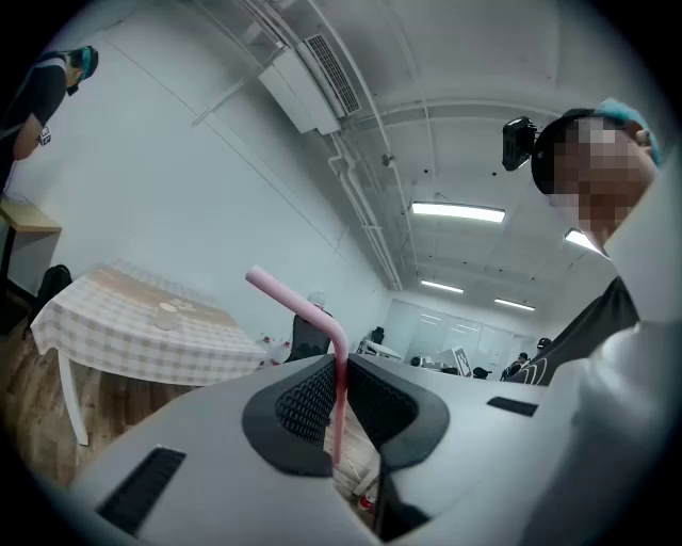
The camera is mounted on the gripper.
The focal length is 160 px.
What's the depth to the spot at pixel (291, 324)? It's 6.8 feet away.
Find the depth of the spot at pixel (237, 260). The spot at pixel (237, 260) sits about 4.6 feet away.
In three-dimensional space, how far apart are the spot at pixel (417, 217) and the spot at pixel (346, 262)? That's roughly 5.4 feet.
